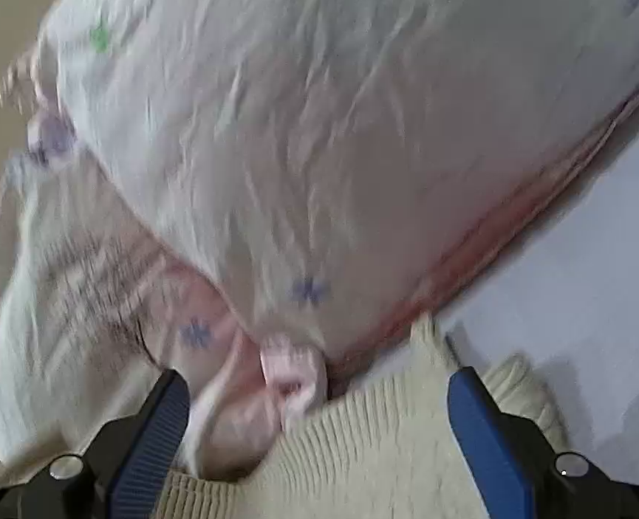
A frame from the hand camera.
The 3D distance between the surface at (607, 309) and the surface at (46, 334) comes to forty centimetres.
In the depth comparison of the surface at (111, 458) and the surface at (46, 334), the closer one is the surface at (111, 458).
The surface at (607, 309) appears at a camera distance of sixteen centimetres.
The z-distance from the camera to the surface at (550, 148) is twenty-one centimetres.
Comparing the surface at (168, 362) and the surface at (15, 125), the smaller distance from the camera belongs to the surface at (168, 362).
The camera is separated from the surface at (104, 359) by thirty-four centimetres.
